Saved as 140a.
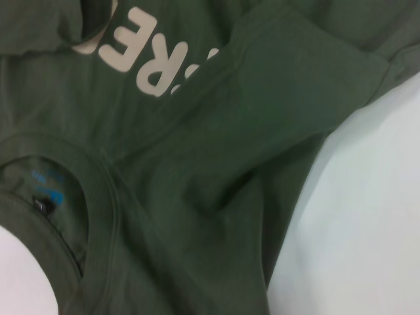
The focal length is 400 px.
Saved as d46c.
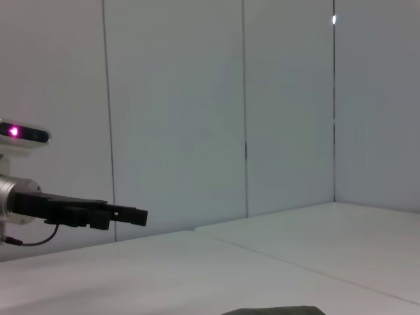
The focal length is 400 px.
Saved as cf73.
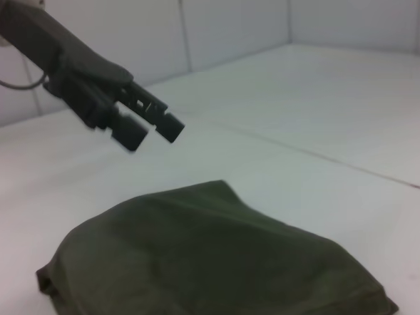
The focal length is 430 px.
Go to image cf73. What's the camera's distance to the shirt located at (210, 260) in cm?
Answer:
40.2 cm.
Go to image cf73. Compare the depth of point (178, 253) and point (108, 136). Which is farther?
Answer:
It's point (108, 136).
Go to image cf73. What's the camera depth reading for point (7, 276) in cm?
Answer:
Roughly 44.0 cm.
